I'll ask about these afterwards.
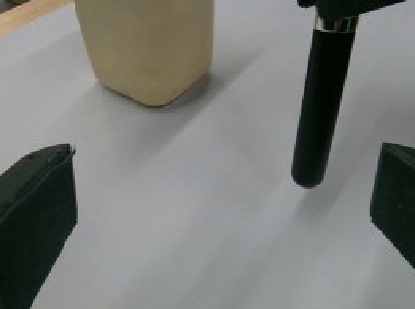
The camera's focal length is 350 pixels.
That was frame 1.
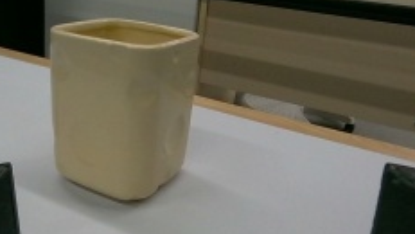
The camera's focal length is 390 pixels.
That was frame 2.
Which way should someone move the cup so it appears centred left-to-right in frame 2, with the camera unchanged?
right
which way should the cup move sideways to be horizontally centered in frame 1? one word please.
right
